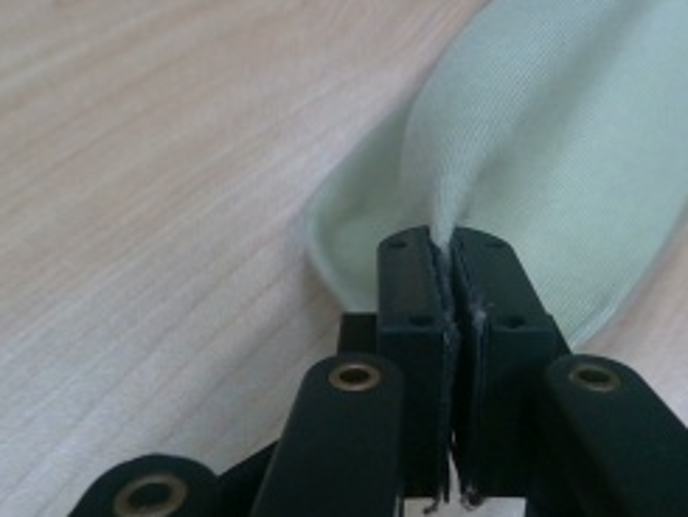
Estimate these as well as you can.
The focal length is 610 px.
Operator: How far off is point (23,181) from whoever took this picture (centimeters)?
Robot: 15.6
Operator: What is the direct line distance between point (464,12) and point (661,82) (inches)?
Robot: 2.4
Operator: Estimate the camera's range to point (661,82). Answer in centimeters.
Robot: 16.5
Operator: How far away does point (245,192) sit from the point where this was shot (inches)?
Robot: 6.2
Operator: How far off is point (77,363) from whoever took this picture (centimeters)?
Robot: 13.7
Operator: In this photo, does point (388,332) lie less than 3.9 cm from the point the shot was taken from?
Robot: No
